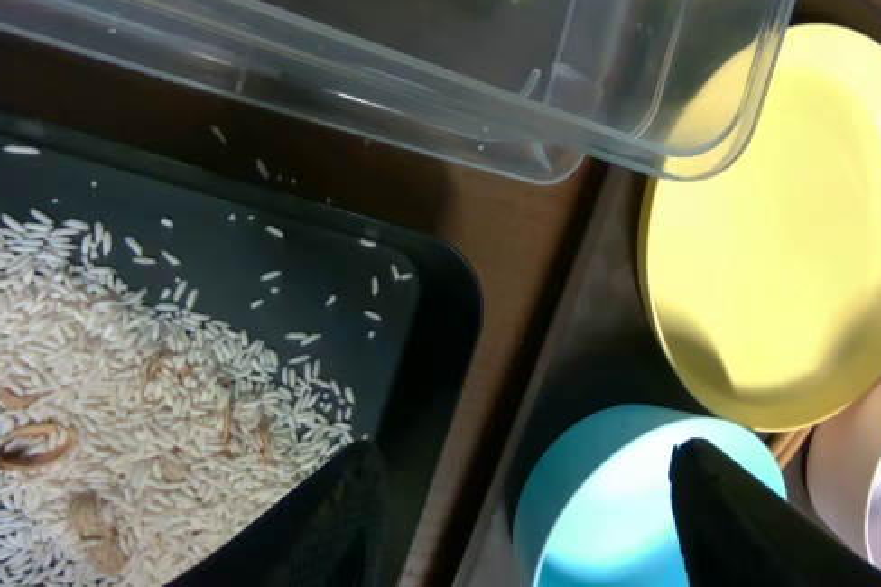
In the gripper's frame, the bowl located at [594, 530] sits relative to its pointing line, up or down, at 14 centimeters down.
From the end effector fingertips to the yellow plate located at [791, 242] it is 24 centimeters.
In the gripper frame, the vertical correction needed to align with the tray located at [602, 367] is 8 centimeters down.
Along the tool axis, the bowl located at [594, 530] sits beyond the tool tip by 11 centimeters.
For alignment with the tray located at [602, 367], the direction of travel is right.
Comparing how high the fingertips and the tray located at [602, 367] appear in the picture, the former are lower.
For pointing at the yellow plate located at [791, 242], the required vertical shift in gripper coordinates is down.
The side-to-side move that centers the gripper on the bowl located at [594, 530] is 3 centimeters to the right.
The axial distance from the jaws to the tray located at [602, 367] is 14 centimeters.
